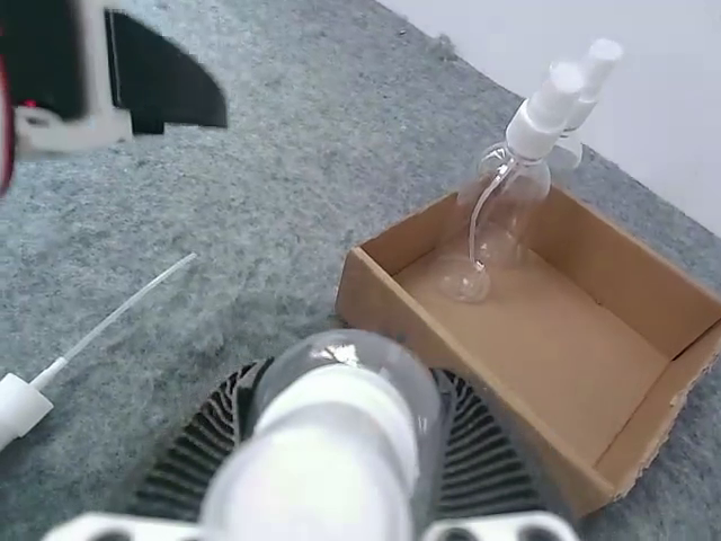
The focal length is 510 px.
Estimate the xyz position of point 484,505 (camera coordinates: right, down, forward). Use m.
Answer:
(0.019, 0.038, 0.083)

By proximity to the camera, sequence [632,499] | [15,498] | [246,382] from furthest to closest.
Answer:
1. [632,499]
2. [15,498]
3. [246,382]

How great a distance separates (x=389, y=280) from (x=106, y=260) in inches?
6.44

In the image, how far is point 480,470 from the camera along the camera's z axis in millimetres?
89

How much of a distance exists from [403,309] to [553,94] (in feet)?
0.409

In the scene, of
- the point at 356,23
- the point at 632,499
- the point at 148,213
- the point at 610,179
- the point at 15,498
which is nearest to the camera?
the point at 15,498

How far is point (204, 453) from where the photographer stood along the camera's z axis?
93 millimetres

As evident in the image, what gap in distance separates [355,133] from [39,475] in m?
0.309

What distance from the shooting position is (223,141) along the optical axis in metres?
0.375

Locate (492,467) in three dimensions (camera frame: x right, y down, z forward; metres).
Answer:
(0.021, 0.034, 0.089)

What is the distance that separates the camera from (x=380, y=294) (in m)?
0.263

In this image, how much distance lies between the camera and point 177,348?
0.267m

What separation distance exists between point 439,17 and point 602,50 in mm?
296

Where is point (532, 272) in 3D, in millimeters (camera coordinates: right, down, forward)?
(114, 0, 358)

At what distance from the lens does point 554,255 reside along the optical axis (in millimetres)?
359

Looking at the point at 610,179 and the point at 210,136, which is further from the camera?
the point at 610,179

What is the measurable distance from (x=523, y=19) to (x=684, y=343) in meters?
0.306

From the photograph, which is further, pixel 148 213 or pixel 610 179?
pixel 610 179

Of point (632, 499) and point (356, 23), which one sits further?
point (356, 23)

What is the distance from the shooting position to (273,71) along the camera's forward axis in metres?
0.447

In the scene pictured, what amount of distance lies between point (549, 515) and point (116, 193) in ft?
1.045

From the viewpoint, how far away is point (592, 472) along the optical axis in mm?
211

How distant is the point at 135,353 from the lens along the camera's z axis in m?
0.260
